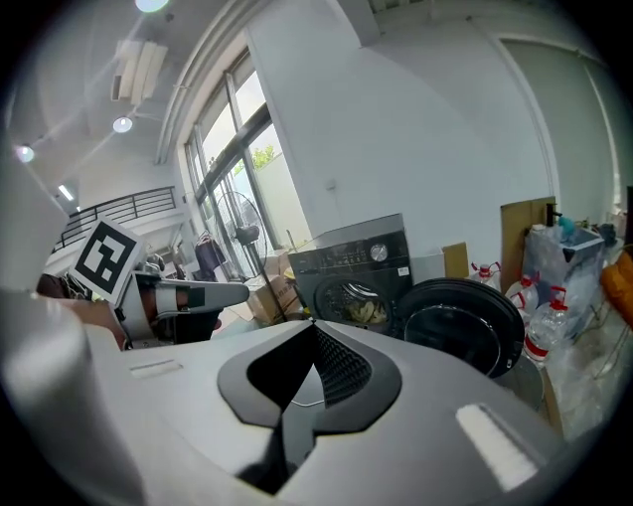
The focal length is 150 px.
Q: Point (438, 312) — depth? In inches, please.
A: 14.5in, roughly.
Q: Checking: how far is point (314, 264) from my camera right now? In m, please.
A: It's about 0.714m away.
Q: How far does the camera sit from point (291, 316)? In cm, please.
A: Approximately 157.8cm.
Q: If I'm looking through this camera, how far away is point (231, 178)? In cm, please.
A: It's roughly 237.1cm from the lens.
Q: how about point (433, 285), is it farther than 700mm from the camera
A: No
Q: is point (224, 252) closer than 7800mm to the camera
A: Yes
